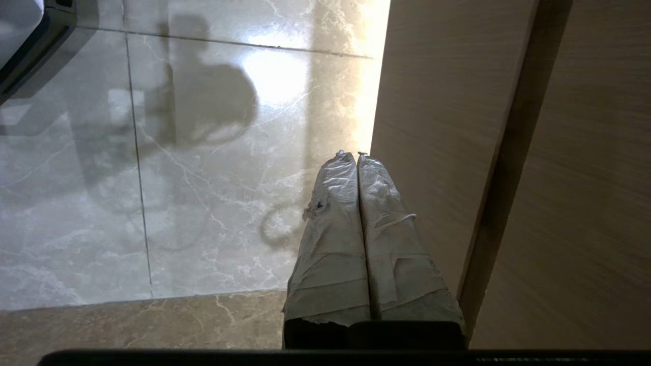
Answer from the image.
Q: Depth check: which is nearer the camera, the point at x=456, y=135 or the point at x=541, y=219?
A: The point at x=541, y=219.
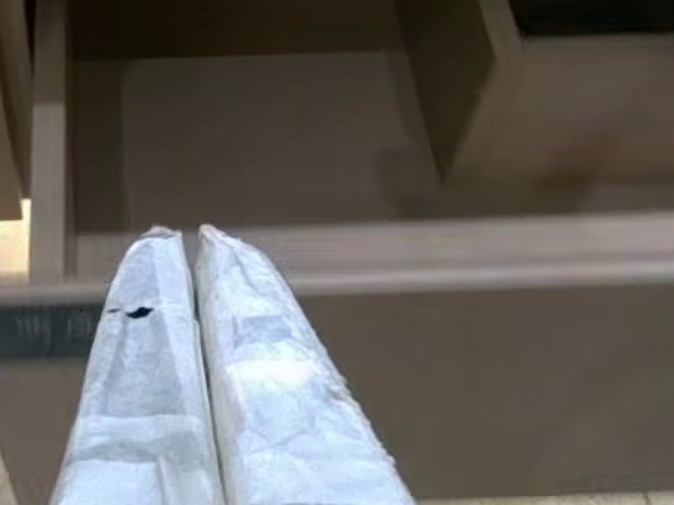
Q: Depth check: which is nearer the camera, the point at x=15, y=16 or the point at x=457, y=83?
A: The point at x=15, y=16.
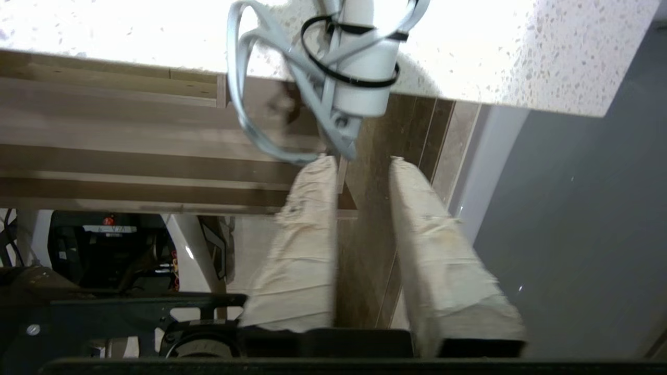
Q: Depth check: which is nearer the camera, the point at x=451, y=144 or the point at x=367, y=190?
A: The point at x=451, y=144.
